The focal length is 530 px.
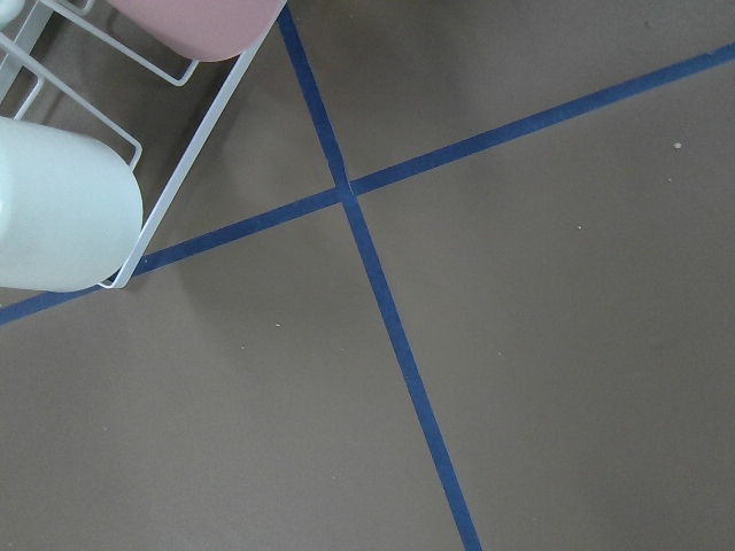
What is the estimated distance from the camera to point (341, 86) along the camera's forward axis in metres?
0.330

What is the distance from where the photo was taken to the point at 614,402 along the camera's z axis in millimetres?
324

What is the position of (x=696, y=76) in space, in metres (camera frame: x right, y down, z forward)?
(0.198, -0.122, 0.321)

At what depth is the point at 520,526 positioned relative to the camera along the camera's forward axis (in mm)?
327

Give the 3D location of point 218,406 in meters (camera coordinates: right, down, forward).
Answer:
(-0.094, 0.080, 0.335)

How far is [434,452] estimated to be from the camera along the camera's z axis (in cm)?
32.9

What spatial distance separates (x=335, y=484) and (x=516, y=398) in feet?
0.405

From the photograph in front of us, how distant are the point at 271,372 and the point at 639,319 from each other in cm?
22.7

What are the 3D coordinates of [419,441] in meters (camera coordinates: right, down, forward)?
(0.032, 0.100, 0.330)

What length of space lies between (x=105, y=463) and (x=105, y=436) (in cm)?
1.7

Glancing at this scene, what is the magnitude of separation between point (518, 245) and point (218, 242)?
18.5 centimetres

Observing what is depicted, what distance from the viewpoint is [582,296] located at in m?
0.325

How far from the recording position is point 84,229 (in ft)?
0.703

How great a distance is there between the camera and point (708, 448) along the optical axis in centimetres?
32.2

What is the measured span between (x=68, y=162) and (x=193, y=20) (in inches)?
3.50

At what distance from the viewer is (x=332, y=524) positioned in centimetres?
33.2

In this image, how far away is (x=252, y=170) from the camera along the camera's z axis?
0.333 m

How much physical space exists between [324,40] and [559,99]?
0.148 meters
